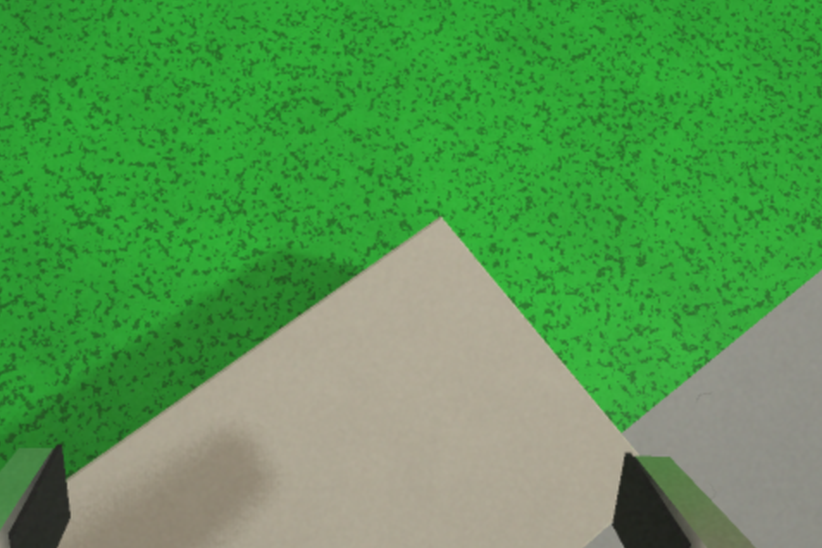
(1) How far are the tips of the gripper jaws from the box at <361, 448>? (Unit: cm) Tell me briefly.
Solution: The box at <361, 448> is located 8 centimetres from the end effector's fingertips.
(2) aligned with the surface at <128, 495> within 4 centimetres?
Solution: No.
(3) With respect to the gripper, is the surface at <633, 386> located on the left or on the right? Tell me briefly.
Solution: The surface at <633, 386> is positioned to the gripper's right.
